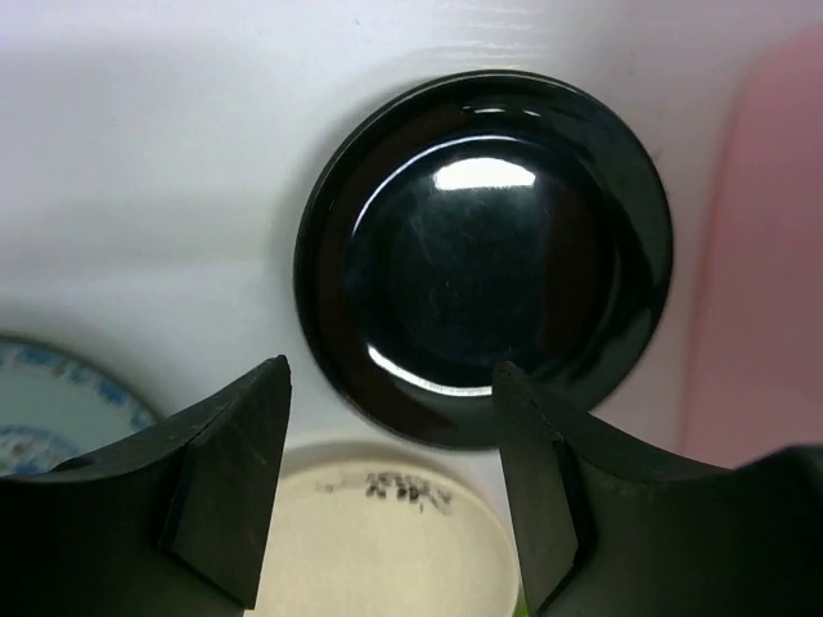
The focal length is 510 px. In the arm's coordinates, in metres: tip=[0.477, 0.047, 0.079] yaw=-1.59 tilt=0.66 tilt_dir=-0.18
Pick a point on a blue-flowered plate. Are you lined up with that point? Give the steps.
Blue-flowered plate: pixel (64, 410)
Going straight down, the gripper lands at: (381, 324)
Error right in the picture ≈ -0.126 m
Error up in the picture ≈ -0.031 m
Picture right, in the arm's axes = (cos(yaw), sin(yaw)) = (cos(-1.59), sin(-1.59)) = (-0.019, -1.000)
Picture up, in the arm's axes = (-sin(yaw), cos(yaw)) = (1.000, -0.019)
Move = error right × picture right + error up × picture up = -0.126 × (-0.019, -1.000) + (-0.031) × (1.000, -0.019) = (-0.029, 0.127) m
Goal = tip + move = (0.477, 0.047) + (-0.029, 0.127) = (0.448, 0.174) m
Distance to move = √((-0.029)² + 0.127²) = 0.130 m
Lined up (within 0.02 m)? 0.130 ≥ 0.02, so no
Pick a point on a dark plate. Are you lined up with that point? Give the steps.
Dark plate: pixel (486, 224)
Going straight down, the gripper lands at: (381, 324)
Error right in the picture ≈ 0.042 m
Error up in the picture ≈ 0.040 m
Picture right, in the arm's axes = (cos(yaw), sin(yaw)) = (cos(-1.59), sin(-1.59)) = (-0.019, -1.000)
Picture up, in the arm's axes = (-sin(yaw), cos(yaw)) = (1.000, -0.019)
Move = error right × picture right + error up × picture up = 0.042 × (-0.019, -1.000) + 0.040 × (1.000, -0.019) = (0.039, -0.043) m
Goal = tip + move = (0.477, 0.047) + (0.039, -0.043) = (0.516, 0.004) m
Distance to move = √(0.039² + (-0.043)²) = 0.058 m
Lined up (within 0.02 m)? 0.058 ≥ 0.02, so no
